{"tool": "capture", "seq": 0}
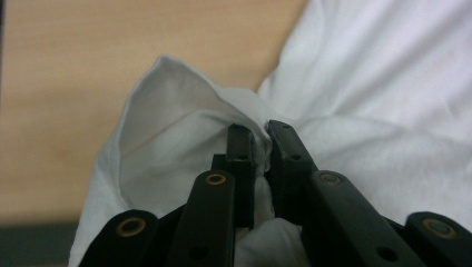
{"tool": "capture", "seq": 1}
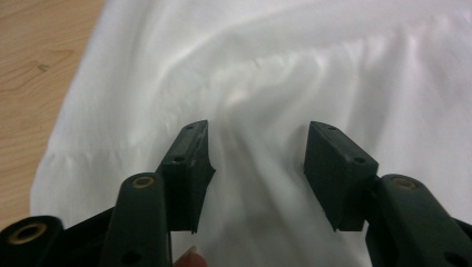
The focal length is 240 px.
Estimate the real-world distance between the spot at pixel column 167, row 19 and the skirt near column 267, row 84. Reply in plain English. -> Roughly 8.2 centimeters in a straight line.
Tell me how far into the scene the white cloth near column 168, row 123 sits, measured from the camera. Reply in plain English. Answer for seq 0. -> About 10.7 centimeters from the camera.
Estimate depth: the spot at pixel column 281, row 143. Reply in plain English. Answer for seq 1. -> Its depth is about 10.3 centimeters.
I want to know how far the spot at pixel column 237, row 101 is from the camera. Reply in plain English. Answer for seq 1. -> Close to 11.1 centimeters.
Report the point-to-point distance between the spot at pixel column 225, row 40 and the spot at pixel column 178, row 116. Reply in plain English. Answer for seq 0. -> Around 5.4 centimeters.
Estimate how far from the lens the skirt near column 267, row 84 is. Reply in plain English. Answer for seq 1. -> I'd estimate 12.9 centimeters.
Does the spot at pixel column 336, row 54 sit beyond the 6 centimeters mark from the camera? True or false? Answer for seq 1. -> True.
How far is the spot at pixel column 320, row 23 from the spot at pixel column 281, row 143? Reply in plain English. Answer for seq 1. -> Estimated: 8.4 centimeters.
